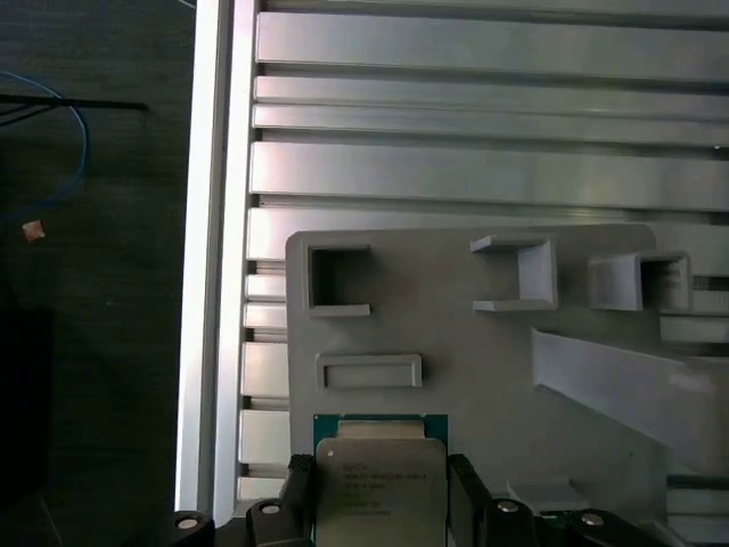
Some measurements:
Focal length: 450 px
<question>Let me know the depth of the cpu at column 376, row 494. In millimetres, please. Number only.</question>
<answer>138</answer>
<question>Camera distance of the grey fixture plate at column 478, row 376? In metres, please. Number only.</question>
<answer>0.260</answer>
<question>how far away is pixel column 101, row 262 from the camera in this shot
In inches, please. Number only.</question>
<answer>43.7</answer>
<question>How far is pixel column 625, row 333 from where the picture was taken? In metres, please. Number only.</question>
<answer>0.262</answer>
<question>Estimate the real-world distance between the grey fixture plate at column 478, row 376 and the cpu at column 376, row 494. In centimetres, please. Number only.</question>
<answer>13.7</answer>
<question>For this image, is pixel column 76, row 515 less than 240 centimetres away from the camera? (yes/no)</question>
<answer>Yes.</answer>
